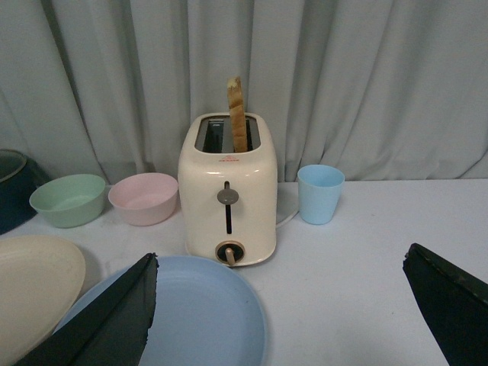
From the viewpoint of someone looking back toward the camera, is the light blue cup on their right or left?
left

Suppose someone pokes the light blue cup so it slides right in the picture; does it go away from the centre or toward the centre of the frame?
away from the centre

